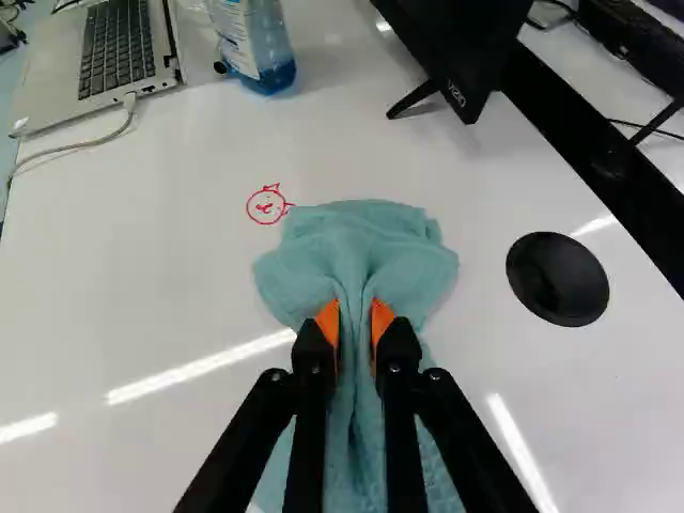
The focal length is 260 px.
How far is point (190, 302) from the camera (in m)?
0.223
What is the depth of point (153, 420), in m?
0.188
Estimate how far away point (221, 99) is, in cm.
32.2
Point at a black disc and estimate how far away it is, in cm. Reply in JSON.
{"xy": [556, 278], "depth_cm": 22.6}
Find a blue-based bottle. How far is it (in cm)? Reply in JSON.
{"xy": [253, 45], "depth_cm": 27.0}
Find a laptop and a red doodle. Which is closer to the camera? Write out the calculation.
Laptop: at (108, 48), depth ≈ 35.0 cm
Red doodle: at (268, 204), depth ≈ 26.2 cm
Depths: 26.2 < 35.0
Answer: red doodle
